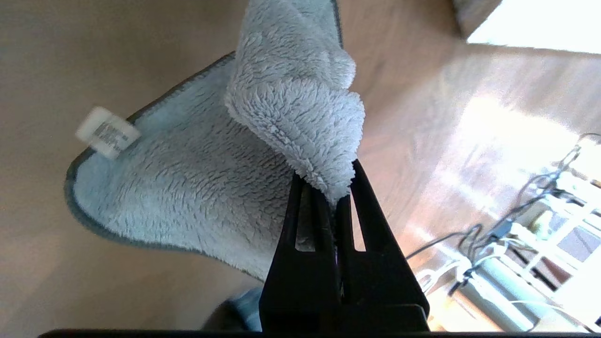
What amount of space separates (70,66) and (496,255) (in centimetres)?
152.9

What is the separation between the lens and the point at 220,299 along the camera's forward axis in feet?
1.444

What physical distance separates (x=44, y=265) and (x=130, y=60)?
0.644 feet

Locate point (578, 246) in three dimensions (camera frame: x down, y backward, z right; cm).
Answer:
(30.5, -123.6, 113.8)

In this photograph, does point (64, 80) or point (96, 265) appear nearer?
point (64, 80)

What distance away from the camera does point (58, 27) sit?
18.4cm

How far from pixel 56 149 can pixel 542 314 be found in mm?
1541

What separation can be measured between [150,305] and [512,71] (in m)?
0.676

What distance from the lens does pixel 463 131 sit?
0.563 meters

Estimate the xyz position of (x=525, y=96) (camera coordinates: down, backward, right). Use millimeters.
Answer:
(-159, -625, 467)

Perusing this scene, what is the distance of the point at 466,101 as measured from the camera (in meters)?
0.508

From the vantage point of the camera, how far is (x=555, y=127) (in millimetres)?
865

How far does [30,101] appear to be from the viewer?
0.195 meters

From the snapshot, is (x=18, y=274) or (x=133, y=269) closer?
(x=18, y=274)

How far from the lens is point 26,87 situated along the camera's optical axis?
0.624 feet

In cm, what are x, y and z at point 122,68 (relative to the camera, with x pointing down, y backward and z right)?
(-7.4, -21.4, -12.6)

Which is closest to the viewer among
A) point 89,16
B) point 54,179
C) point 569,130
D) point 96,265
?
point 89,16

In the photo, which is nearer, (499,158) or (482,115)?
(482,115)

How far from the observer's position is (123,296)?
33.6 cm

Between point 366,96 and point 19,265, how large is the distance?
0.377 meters

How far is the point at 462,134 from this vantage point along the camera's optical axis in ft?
1.856

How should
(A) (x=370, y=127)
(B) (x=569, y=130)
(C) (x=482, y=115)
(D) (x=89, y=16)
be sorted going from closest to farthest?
1. (D) (x=89, y=16)
2. (A) (x=370, y=127)
3. (C) (x=482, y=115)
4. (B) (x=569, y=130)

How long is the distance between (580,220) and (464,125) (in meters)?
1.225
